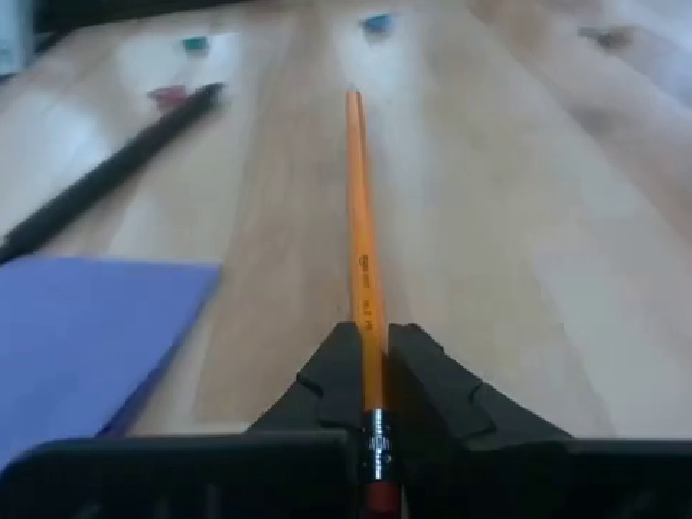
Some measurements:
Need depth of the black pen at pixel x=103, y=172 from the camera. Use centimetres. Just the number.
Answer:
18.1
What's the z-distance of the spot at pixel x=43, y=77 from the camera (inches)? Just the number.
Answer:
11.4
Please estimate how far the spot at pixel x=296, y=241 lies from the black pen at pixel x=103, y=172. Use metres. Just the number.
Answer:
0.095
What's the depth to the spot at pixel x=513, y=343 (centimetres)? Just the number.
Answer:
10.6
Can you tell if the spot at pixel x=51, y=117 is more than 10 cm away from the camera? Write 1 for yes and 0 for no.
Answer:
1
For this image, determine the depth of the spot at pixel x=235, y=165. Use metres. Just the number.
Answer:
0.179
